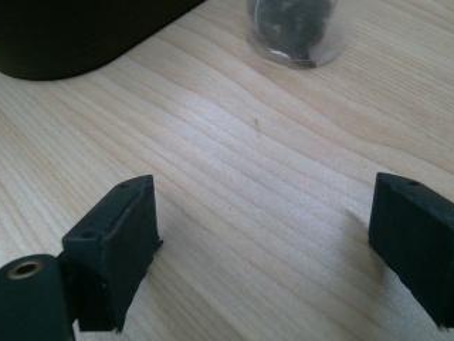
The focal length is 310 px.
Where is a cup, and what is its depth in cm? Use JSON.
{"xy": [298, 27], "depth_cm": 12.9}
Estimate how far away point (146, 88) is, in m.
0.137
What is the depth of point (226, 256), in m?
0.101
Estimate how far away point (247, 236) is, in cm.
10.4
